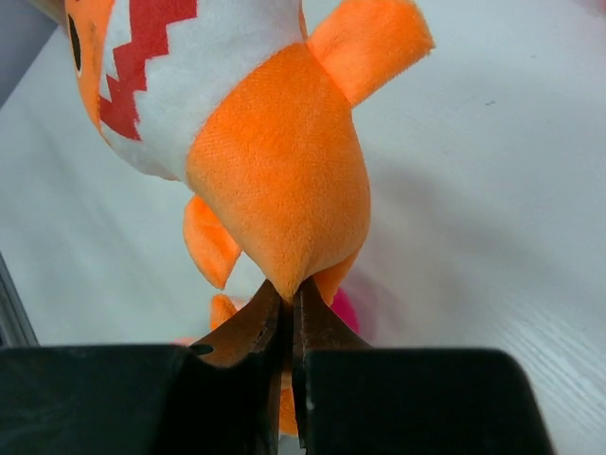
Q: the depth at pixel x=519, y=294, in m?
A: 0.254 m.
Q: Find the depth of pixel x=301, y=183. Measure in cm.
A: 11.6 cm.
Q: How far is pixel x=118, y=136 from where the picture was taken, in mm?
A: 146 mm.
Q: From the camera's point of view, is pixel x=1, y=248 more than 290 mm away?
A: Yes.
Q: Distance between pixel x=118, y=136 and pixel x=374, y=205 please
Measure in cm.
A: 21.2 cm.
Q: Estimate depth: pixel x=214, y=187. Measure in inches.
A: 4.9 in.
